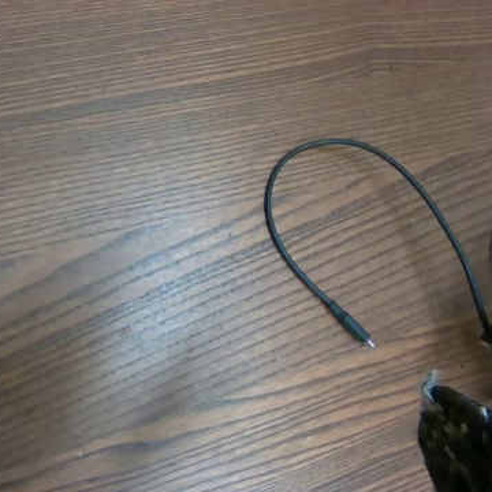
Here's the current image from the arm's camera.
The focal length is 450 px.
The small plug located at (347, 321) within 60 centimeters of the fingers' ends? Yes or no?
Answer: yes
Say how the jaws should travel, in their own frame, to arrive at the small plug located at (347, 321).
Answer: 9.6 centimeters to the right, 11.1 centimeters down, 18.5 centimeters forward
